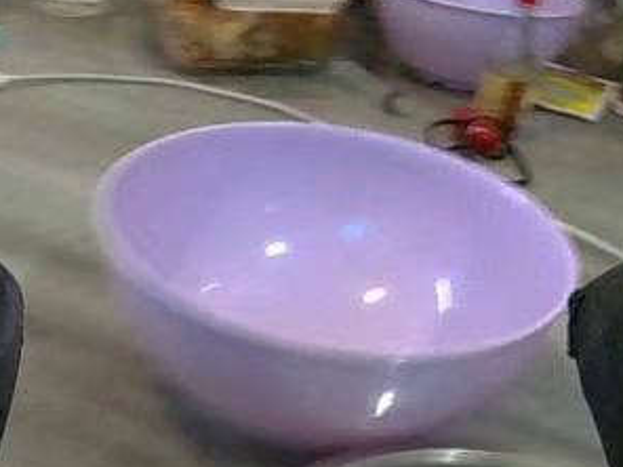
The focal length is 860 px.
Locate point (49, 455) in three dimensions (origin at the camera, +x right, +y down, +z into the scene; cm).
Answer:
(-6.6, 5.6, 20.9)

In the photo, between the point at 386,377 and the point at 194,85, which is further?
the point at 194,85

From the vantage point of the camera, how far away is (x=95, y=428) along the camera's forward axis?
219 mm

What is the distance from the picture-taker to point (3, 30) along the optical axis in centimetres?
53.6

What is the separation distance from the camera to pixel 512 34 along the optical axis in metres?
0.536

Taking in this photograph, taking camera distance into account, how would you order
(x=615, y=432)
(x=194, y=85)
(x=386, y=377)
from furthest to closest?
(x=194, y=85) → (x=386, y=377) → (x=615, y=432)

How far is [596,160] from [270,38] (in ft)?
0.679

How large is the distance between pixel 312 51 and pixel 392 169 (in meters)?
0.273

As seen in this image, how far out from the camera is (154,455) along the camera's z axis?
0.213 m

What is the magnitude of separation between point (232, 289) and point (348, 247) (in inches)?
1.68

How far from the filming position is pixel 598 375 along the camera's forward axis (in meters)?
0.096

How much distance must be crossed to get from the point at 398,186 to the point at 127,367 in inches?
4.40

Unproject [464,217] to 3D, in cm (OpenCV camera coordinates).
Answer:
(4.8, -0.5, 28.2)

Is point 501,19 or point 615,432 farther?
point 501,19

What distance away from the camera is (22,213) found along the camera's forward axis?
31.8 centimetres

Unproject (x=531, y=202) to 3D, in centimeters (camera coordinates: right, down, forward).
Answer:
(6.6, -0.9, 26.7)

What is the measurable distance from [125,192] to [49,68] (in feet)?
0.849

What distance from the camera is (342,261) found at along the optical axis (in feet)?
0.963

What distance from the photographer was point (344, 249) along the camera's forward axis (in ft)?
0.970

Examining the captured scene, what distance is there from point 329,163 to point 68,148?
0.145 m

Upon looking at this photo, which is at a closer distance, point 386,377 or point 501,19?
point 386,377

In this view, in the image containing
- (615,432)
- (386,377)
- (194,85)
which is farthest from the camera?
(194,85)

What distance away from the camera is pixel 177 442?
0.217 metres
